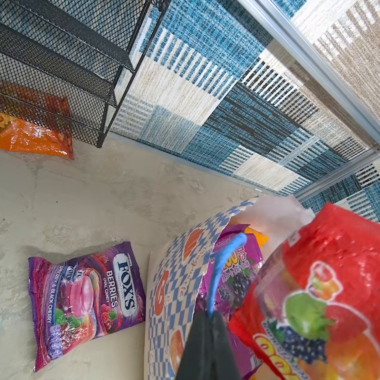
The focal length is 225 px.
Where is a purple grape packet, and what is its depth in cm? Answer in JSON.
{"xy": [234, 266], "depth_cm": 32.1}
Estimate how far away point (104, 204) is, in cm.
45.2
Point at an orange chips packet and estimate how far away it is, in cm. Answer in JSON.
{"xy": [26, 136], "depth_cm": 39.9}
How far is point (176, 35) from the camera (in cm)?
41.9
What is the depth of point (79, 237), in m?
0.399
